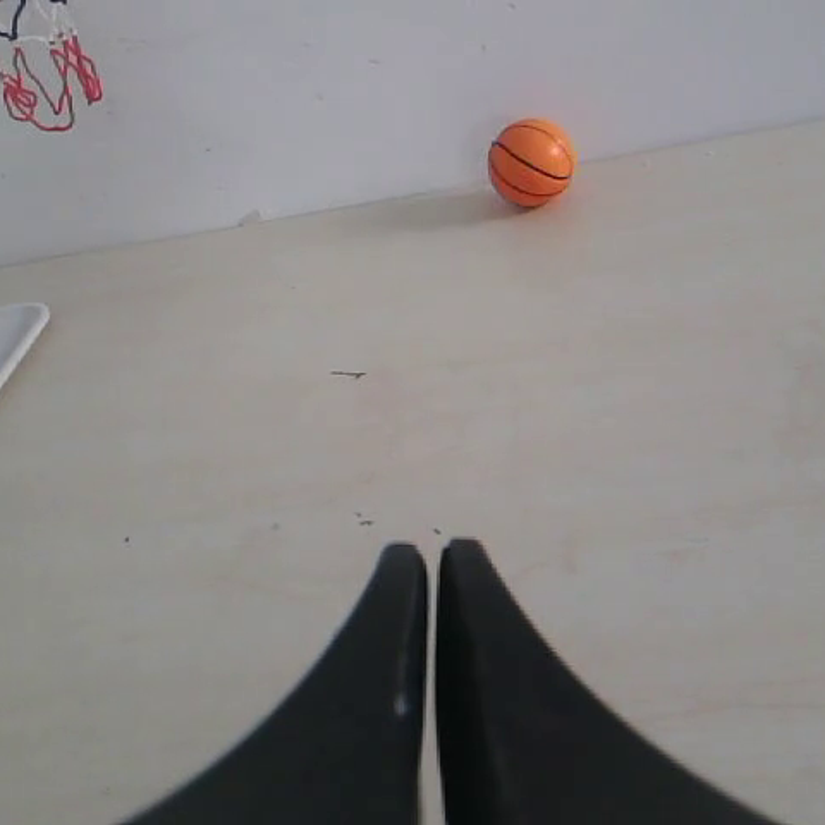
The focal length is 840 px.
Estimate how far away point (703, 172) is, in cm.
60.4
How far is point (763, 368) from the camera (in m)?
0.403
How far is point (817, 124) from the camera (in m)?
0.634
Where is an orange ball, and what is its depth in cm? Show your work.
Position in the image: (533, 158)
Endpoints: (492, 182), (570, 143)
Size in pixels = √((570 − 492)² + (182 − 143)²) = 87 px
Real size ≈ 6.0 cm
Depth = focal length × real size ÷ size in pixels = 840 × 6.0 ÷ 87 = 57.9 cm
